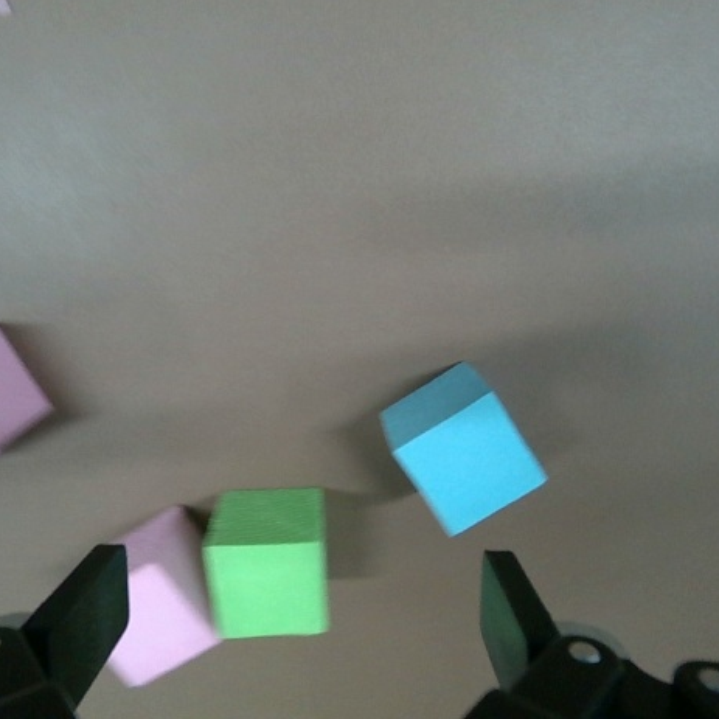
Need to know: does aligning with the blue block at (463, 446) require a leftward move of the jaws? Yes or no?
No
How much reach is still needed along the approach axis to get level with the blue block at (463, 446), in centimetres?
14.9 centimetres
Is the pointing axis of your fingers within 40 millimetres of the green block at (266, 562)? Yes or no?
No
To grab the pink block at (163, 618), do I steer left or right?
Left
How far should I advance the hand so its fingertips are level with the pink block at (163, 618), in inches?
6.2 inches
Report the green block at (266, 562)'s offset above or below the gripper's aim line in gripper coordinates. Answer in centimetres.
6.4 centimetres down
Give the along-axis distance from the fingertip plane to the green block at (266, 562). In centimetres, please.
15.2 centimetres
